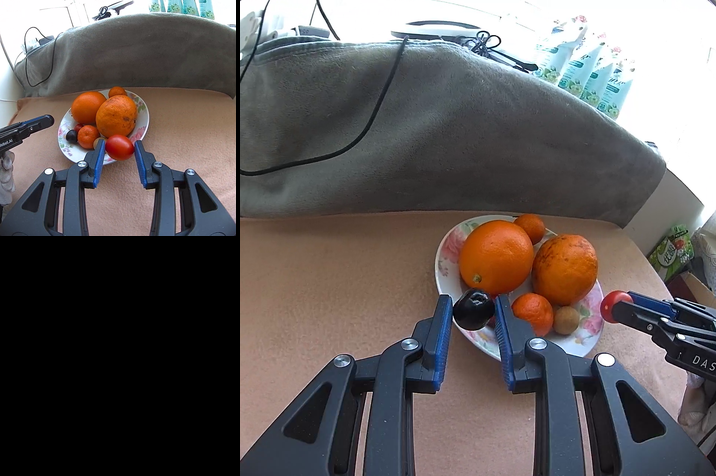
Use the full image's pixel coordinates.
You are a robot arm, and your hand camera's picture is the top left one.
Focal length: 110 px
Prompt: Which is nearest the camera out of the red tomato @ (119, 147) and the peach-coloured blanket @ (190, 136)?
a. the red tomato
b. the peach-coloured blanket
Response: a. the red tomato

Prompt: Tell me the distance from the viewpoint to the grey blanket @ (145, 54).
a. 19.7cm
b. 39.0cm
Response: a. 19.7cm

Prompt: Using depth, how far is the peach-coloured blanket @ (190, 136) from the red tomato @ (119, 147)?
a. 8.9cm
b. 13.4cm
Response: b. 13.4cm

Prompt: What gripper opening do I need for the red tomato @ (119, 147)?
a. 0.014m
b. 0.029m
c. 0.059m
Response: b. 0.029m

